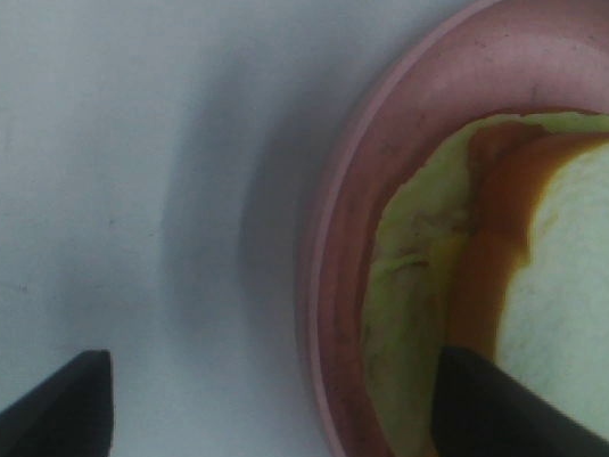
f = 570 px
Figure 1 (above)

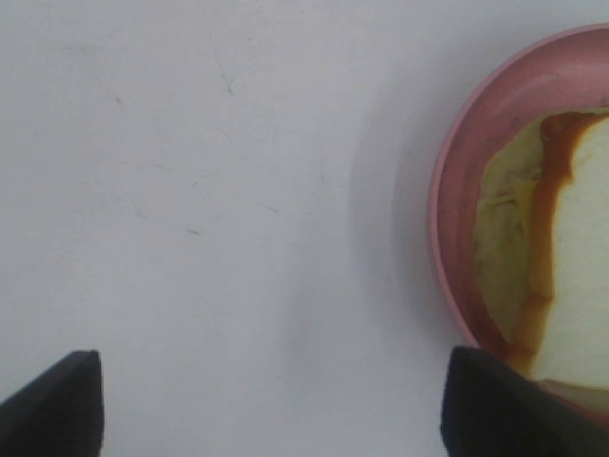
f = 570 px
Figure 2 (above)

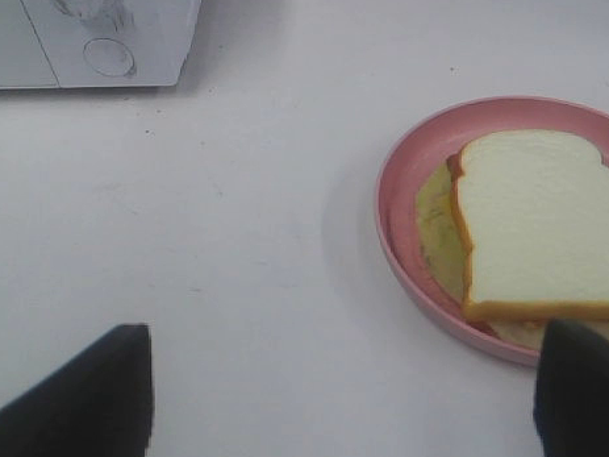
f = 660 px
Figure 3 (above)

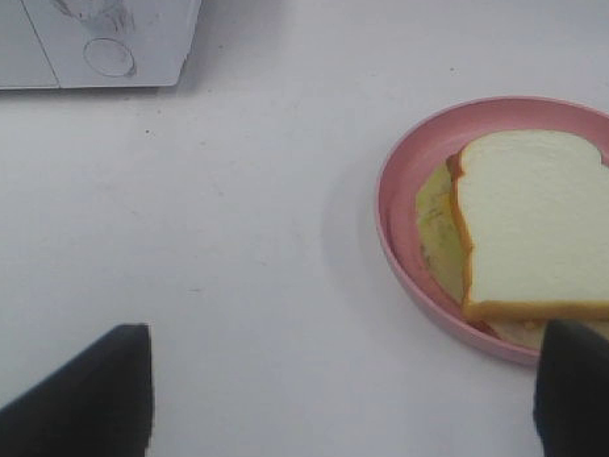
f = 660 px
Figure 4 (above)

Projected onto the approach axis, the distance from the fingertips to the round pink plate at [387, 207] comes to 30.5 cm.
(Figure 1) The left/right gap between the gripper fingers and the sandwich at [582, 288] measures 9.4 cm to the right.
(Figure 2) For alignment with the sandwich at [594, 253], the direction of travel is right.
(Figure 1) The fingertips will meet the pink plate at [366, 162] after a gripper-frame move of 3.1 cm to the right, 3.1 cm up and 7.9 cm forward.
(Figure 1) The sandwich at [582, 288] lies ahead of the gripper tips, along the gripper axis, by 5.4 cm.
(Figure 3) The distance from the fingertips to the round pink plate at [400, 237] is 30.9 cm.
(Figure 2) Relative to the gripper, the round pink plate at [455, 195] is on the right.
